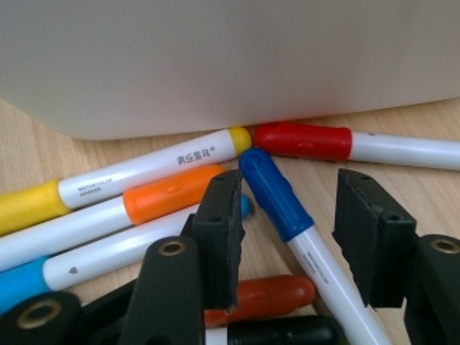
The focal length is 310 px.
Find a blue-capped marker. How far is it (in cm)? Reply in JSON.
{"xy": [270, 186], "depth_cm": 14.1}
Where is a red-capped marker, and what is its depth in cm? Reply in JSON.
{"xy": [286, 140], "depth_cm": 14.9}
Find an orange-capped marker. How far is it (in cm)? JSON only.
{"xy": [272, 296], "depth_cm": 12.7}
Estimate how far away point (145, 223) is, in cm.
13.9
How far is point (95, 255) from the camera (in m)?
0.131
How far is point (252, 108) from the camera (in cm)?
13.9
